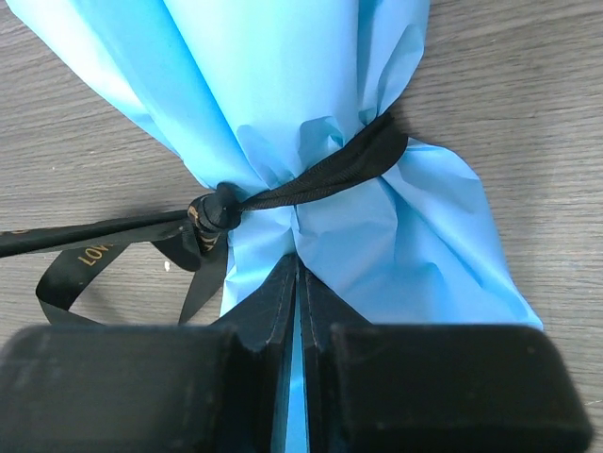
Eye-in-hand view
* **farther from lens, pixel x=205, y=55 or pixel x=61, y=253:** pixel x=61, y=253
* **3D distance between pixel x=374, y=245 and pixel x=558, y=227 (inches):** 2.8
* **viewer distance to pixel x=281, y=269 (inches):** 5.1
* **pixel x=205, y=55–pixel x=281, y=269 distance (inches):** 2.8
